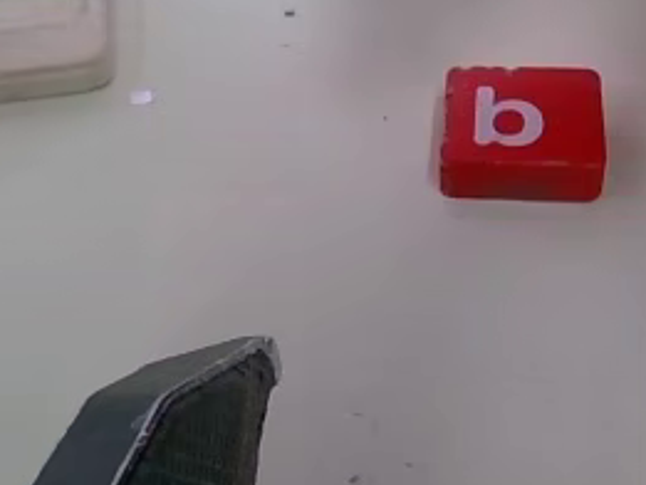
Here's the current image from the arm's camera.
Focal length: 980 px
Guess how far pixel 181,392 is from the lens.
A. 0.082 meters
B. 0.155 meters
A
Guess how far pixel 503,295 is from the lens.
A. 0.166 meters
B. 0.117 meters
A
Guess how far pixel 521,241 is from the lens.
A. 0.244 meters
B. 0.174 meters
B
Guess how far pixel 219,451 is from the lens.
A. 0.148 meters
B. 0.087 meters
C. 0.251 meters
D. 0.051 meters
B
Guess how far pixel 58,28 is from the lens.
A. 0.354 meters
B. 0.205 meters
B
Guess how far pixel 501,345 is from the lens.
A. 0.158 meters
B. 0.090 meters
A
